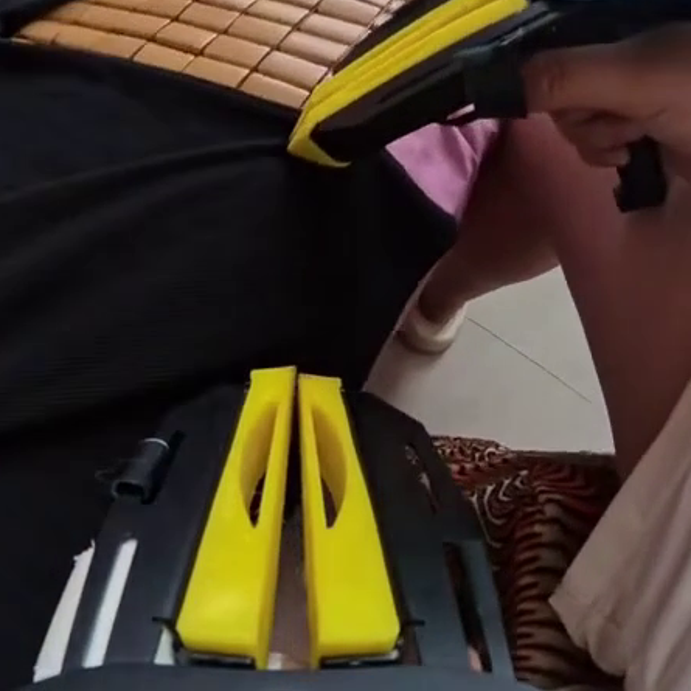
the surface at (5, 114) or the surface at (13, 375) in front: The surface at (13, 375).
sensor-to-surface at (584, 381) distance: 39.7 inches.
point-to-point distance the surface at (13, 375)–the surface at (289, 314): 7.1 inches.
the surface at (289, 314) depth: 10.5 inches.
3D dist the surface at (128, 339) to the surface at (320, 317): 4.7 inches.
